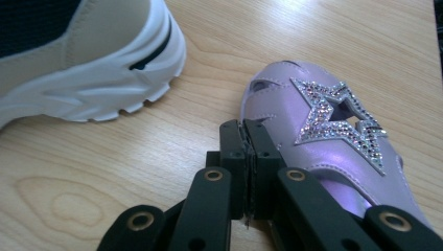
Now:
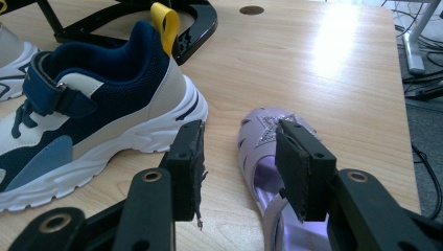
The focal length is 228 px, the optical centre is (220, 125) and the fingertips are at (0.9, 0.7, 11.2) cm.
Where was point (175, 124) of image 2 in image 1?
[128, 78]
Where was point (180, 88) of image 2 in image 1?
[138, 5]
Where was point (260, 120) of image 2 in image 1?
[299, 89]
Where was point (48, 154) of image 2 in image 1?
out of view
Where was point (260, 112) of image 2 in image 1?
[293, 71]
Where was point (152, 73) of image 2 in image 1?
out of view
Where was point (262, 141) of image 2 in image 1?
[310, 137]
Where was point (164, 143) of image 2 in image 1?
[109, 109]
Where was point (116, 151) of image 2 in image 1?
[7, 120]
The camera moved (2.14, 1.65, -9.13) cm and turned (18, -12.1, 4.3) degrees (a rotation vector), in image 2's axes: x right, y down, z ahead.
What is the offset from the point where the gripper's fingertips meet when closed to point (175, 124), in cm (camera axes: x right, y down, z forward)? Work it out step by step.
Match in image 1: (128, 78)
Lens distortion: small
With the camera's turn undone = (128, 78) rotated by (-18, 12.1, -4.3) degrees = (181, 156)
Disparity in y = 156 - 124 = 32 px
Pixels from centre = 156 - 125 = 31 px
Depth = (focal length * move down - pixels from centre * move ahead) / disparity = (228 * 1.65 - 31 * (-9.13)) / 32 = (376.2 - (-283.03)) / 32 = 659.23 / 32 = 20.6 cm
Right of the camera ≈ -4.2 cm
Down from the camera ≈ 0.0 cm
Offset = (right, down, depth) - fingertips = (-4.2, 0.0, 20.6) - (0.9, 0.7, 11.2) = (-5.1, -0.7, 9.4) cm
Between the fingers? no
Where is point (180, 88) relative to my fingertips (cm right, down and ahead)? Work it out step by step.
Match in image 1: (138, 5)
Lens distortion: small
With the camera's turn undone = (138, 5) rotated by (-18, 12.1, -4.3) degrees = (190, 93)
Disparity in x = 190 - 180 = 10 px
Pixels from centre = 190 - 220 = -30 px
Depth = (focal length * move right - pixels from centre * move ahead) / disparity = (228 * 2.14 - (-30) * (-9.13)) / 10 = (487.92 - 273.9) / 10 = 214.02 / 10 = 21.4 cm
Right of the camera = (x - centre x) * depth / focal length = (180 - 220) * 21.4 / 228 = -3.8 cm
Down from the camera = (y - centre y) * depth / focal length = (88 - 125) * 21.4 / 228 = -3.5 cm
Offset = (right, down, depth) - fingertips = (-3.8, -3.5, 21.4) - (0.9, 0.7, 11.2) = (-4.7, -4.2, 10.2) cm
Between the fingers? no
